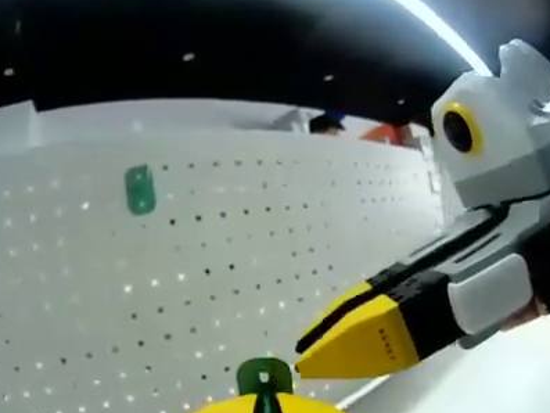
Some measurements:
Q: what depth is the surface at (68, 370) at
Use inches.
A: 7
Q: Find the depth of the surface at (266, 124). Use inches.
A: 127
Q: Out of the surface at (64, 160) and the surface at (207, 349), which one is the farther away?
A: surface at (207, 349)
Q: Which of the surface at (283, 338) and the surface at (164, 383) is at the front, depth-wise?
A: surface at (164, 383)
